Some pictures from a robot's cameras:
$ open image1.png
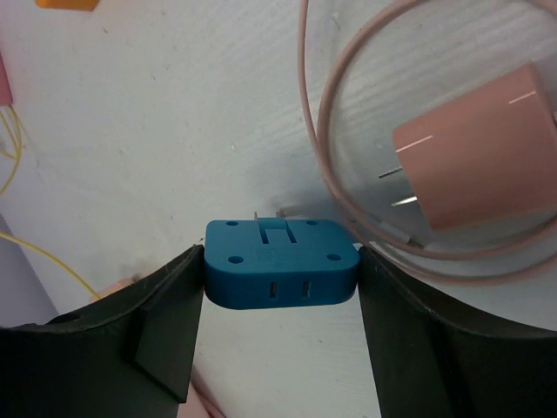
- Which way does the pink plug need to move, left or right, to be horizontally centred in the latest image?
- Left
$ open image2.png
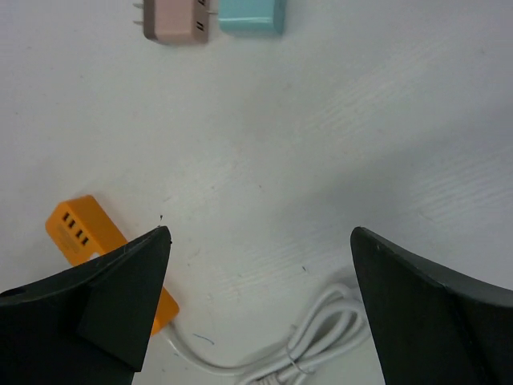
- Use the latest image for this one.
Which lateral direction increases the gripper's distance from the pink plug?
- Right
